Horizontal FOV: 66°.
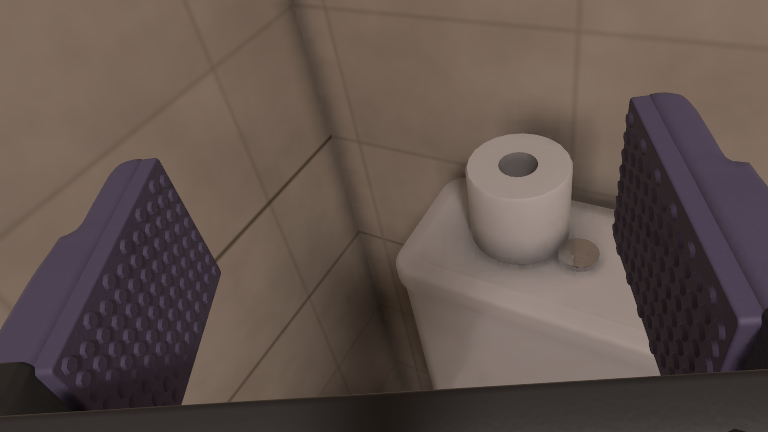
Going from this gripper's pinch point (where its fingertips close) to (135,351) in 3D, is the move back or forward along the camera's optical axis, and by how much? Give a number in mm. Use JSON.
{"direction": "back", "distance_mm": 22}

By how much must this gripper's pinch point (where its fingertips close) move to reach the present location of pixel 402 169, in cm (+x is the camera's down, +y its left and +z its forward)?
(-6.1, -2.3, 70.0)

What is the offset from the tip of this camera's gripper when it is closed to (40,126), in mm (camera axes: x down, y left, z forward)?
(-71, 290, 365)

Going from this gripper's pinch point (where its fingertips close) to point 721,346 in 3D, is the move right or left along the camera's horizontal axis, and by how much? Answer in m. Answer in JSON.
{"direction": "right", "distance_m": 0.043}

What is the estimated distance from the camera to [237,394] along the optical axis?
81.6 centimetres

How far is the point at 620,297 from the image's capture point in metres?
0.583

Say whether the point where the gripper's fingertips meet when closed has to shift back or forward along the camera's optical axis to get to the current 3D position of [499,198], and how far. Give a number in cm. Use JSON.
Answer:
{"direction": "forward", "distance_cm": 44.4}

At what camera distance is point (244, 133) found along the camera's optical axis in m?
0.706

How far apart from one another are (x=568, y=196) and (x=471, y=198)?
0.317 feet

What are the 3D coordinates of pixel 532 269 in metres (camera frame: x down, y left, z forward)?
(0.057, -0.157, 0.627)

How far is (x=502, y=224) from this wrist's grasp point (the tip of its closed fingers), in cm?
48.1

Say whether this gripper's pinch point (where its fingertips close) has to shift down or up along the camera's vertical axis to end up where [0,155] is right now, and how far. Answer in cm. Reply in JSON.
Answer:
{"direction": "up", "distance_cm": 4.4}

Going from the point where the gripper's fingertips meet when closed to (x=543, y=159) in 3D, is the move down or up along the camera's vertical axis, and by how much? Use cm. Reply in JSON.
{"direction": "up", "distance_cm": 5.3}

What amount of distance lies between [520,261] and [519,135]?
0.444 feet

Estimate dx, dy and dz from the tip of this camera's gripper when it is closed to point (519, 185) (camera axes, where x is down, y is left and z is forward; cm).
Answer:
(-2.6, -13.1, 45.1)

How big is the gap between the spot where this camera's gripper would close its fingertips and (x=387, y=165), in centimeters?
71.4

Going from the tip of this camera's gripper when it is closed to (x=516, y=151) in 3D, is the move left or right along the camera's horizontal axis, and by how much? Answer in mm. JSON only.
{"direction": "right", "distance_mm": 136}

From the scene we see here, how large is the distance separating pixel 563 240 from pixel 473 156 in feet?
0.431

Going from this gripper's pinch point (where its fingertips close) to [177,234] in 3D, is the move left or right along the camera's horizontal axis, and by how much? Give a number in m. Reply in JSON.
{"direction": "left", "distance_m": 0.048}

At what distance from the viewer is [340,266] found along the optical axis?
0.971 meters
